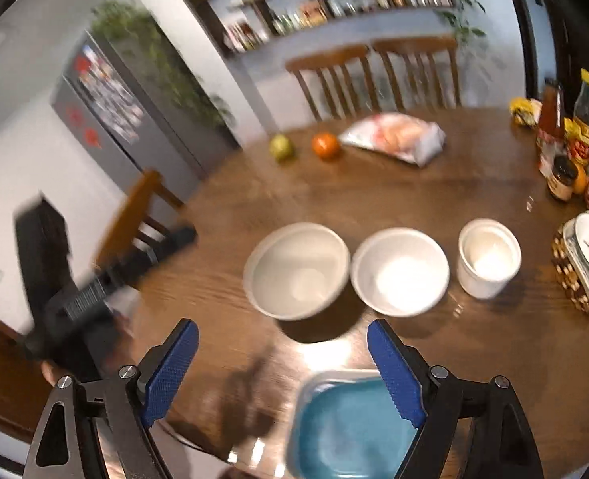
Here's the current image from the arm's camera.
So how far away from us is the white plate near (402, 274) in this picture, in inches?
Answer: About 12.1in from the camera.
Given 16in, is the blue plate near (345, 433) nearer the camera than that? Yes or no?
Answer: yes
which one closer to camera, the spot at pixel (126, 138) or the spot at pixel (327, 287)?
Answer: Looks like the spot at pixel (327, 287).
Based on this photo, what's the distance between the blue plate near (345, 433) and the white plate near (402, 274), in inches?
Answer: 8.4in
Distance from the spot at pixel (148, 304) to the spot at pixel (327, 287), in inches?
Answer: Best guess: 16.5in.
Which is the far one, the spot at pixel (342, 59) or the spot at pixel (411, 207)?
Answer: It would be the spot at pixel (342, 59).
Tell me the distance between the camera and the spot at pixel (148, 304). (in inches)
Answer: It's roughly 19.0in from the lens.
